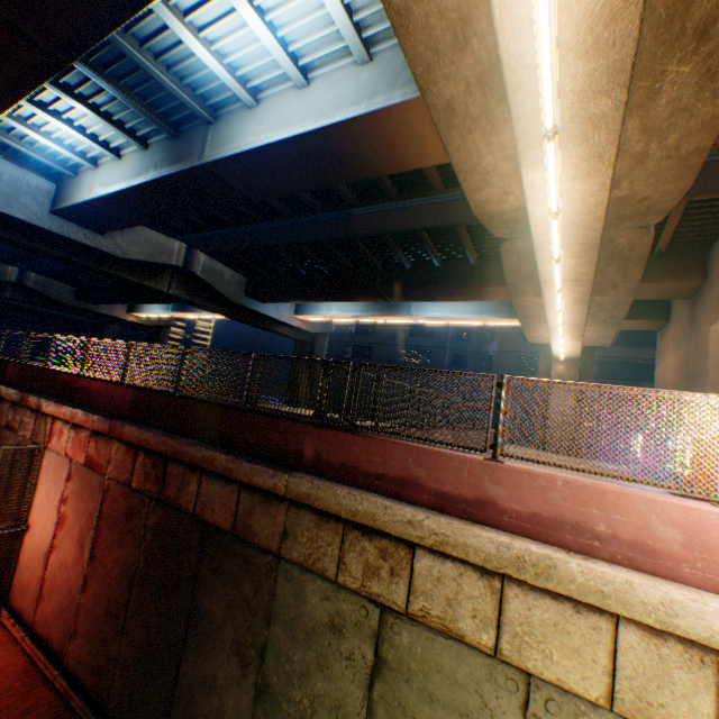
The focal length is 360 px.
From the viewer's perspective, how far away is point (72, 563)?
31.2 feet

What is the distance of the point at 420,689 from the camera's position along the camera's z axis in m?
4.89

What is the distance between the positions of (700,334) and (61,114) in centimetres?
2338

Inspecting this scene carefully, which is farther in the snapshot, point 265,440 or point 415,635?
point 265,440

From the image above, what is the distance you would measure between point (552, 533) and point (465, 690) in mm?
2319

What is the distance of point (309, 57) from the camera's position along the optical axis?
8.40 meters

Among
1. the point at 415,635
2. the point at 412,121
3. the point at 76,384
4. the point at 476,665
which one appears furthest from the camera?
the point at 76,384

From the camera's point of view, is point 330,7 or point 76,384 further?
point 76,384

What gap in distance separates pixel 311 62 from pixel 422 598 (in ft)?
36.3

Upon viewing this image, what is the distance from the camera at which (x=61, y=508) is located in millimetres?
10289

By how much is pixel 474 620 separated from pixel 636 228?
1162 cm

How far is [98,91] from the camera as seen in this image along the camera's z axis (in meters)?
10.6

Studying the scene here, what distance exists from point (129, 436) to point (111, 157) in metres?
10.8

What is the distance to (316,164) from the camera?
9.81 m

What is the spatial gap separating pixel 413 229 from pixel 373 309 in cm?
1099

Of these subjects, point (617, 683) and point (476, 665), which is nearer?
point (617, 683)

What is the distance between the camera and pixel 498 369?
36.3m

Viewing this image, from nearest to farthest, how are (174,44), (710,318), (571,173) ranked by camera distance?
(571,173)
(174,44)
(710,318)

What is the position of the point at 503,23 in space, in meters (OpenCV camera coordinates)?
(1.72, -4.01, 4.29)

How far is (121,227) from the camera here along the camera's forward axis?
16.5 meters

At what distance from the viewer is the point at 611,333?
1844 centimetres

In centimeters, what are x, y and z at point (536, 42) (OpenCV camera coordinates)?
(218, -390, 442)

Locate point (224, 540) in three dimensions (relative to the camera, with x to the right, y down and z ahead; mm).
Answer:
(-2654, 3556, 7047)
